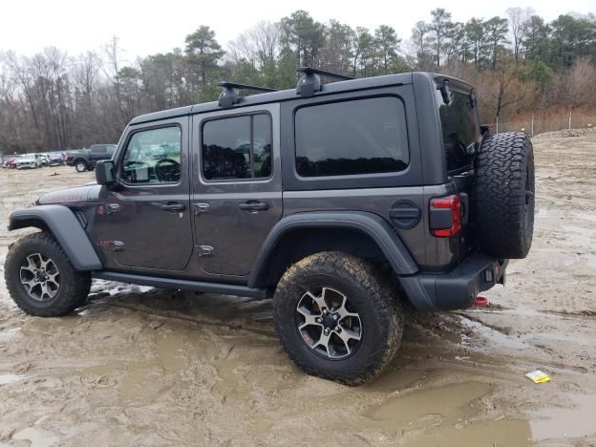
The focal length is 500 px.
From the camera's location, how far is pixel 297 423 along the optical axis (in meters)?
2.96

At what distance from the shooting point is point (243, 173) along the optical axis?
3722 millimetres

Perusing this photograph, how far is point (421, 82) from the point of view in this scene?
3.02 m

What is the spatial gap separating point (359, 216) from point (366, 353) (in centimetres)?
88

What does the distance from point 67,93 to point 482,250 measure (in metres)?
87.8

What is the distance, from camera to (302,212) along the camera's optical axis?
11.1ft

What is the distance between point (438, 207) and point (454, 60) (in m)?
59.2

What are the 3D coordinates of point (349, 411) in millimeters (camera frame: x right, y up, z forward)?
(314, -1155, 3062)

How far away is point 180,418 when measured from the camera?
10.0ft

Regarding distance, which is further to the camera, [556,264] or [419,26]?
[419,26]

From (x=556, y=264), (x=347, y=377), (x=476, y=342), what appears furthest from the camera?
(x=556, y=264)

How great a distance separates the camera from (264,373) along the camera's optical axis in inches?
141

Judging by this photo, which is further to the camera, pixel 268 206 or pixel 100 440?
pixel 268 206

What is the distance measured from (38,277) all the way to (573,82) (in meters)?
51.1

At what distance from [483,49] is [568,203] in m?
55.8

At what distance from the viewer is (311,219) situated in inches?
130

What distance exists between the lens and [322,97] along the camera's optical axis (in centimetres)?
336

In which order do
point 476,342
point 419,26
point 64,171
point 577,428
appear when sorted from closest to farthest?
point 577,428 < point 476,342 < point 64,171 < point 419,26

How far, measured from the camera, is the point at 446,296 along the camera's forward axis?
9.93 ft

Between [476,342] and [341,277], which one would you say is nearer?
[341,277]

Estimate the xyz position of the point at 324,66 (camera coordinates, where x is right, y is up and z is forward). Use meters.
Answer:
(2.77, 16.60, 52.48)

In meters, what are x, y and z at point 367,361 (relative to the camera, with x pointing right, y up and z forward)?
(0.44, -0.88, 3.19)

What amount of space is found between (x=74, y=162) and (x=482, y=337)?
33163 millimetres
